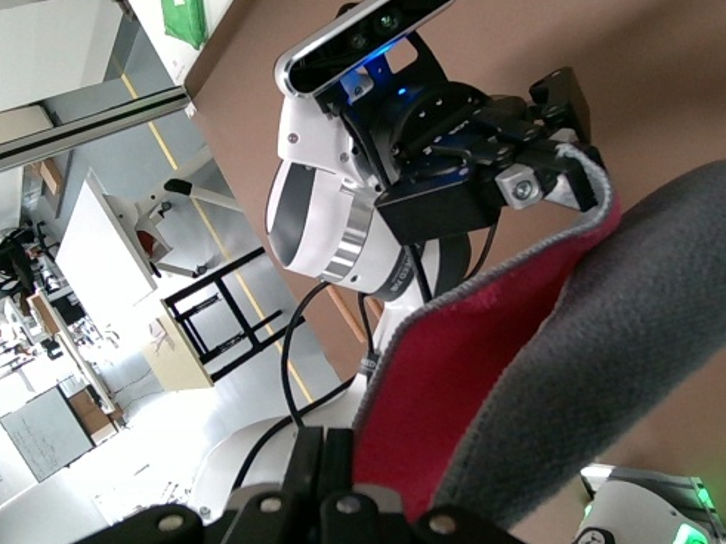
what's the real distance point (549, 479) to point (497, 371)
In cm, please. A rough figure will do.
5
Please tell me the depth of point (636, 73) as seen from the camera. In cm, please. A rough figure will do.
57
How far is point (549, 479) from me, looking through this camera? In cm, please. A rough figure will do.
16
How far back from the lens is point (247, 195)? In cm, please. A rough figure will do.
132
Guess how far point (503, 39) is from the lens. In cm, please. A rough figure will do.
65
between point (383, 42) and point (497, 371) which is further from camera
point (383, 42)
